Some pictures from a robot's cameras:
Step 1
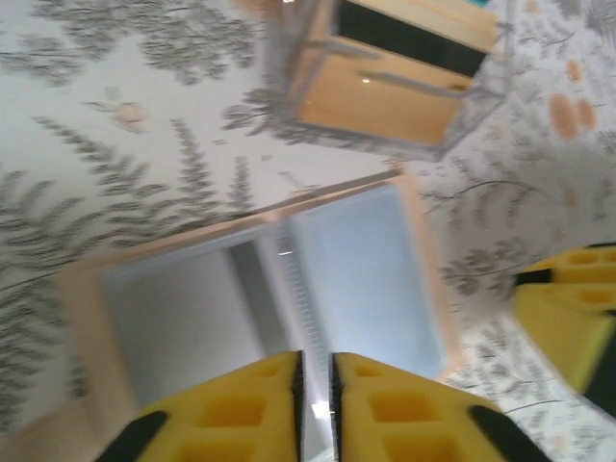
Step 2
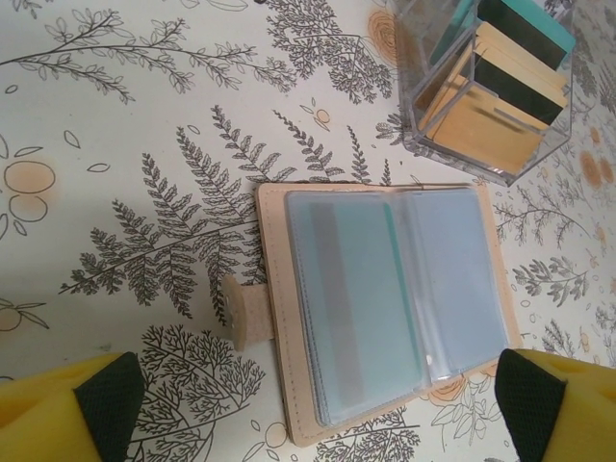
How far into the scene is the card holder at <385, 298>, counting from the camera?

Roughly 17.2 cm from the viewpoint.

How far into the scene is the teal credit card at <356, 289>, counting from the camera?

It's 16.5 cm away.

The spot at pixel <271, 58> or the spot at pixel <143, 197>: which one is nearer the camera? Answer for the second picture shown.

The spot at pixel <143, 197>.

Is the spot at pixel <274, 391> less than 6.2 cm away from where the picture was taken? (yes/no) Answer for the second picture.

No.

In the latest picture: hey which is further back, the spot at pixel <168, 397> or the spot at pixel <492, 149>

Farther: the spot at pixel <492, 149>

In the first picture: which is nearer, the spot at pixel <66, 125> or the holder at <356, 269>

Going with the spot at pixel <66, 125>.

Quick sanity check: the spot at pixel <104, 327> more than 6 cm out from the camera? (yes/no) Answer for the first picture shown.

Yes.

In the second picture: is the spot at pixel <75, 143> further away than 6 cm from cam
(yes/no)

Yes.

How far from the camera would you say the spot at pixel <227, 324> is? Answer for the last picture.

The camera is 13.9 cm from the spot at pixel <227, 324>.

